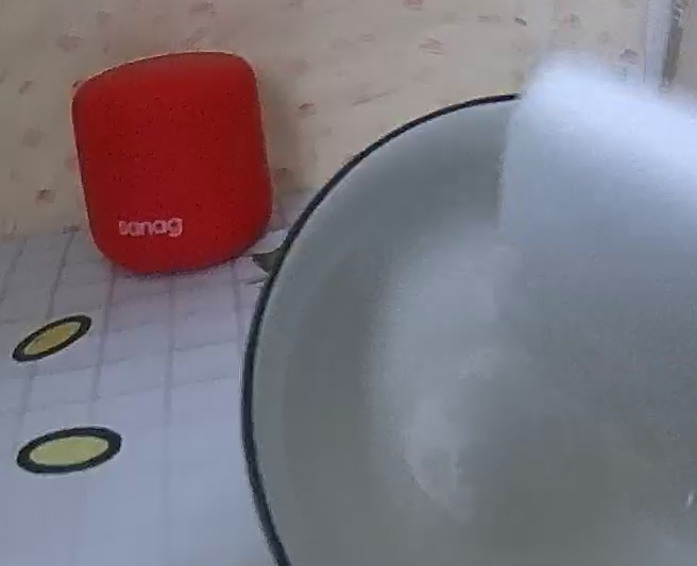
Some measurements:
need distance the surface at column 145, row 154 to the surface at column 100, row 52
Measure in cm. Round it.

8 cm.

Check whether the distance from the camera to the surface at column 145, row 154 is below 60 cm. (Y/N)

Y.

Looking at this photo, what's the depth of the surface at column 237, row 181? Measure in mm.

328 mm.

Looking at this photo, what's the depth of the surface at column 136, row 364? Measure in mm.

274 mm.

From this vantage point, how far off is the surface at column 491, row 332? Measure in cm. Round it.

15 cm.

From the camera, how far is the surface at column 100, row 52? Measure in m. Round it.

0.35 m.

